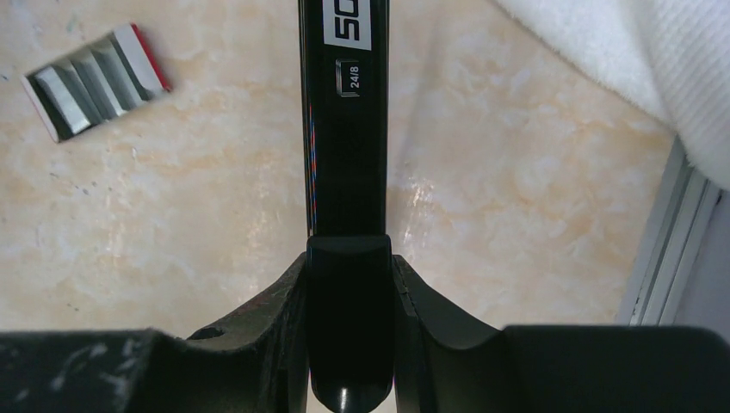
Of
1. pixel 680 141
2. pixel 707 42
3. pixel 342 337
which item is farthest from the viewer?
pixel 680 141

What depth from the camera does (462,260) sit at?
22.9 cm

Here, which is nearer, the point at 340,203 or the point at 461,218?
the point at 340,203

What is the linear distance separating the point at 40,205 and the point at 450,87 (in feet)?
0.843

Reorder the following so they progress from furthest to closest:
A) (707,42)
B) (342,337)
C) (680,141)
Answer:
(680,141), (707,42), (342,337)

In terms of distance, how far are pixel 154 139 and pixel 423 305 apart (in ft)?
0.654

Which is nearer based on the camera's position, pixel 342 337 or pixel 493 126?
pixel 342 337

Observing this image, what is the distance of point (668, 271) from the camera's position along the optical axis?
23.5 cm

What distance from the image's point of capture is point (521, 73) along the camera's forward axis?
0.700 feet

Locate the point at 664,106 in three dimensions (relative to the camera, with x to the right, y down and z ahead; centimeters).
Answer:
(16.6, -5.7, 20.4)

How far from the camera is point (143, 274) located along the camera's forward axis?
0.230 metres

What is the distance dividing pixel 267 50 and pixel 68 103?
0.115 meters

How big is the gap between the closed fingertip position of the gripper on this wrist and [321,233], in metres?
0.037

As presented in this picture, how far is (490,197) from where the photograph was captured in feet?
0.733

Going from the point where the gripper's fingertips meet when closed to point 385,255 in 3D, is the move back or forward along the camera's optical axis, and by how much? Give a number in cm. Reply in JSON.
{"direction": "back", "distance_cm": 3.3}

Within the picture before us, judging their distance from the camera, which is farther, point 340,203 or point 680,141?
point 680,141

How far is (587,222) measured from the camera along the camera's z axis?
0.226 metres

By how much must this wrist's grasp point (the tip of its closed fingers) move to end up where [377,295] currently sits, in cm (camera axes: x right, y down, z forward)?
(0.8, 0.6, -3.4)

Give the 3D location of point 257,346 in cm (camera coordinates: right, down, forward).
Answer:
(-1.8, 2.4, 6.4)

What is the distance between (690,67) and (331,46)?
0.605ft

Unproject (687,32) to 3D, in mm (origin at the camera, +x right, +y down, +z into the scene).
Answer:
(151, -83, 173)

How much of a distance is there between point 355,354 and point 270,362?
4.8 cm

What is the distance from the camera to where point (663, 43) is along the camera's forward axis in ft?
0.599

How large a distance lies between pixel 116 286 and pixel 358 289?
0.195 meters

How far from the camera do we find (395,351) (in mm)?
123

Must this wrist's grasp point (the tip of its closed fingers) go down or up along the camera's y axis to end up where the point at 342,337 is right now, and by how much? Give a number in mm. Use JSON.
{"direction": "down", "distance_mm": 19}

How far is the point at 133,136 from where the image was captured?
0.218 metres
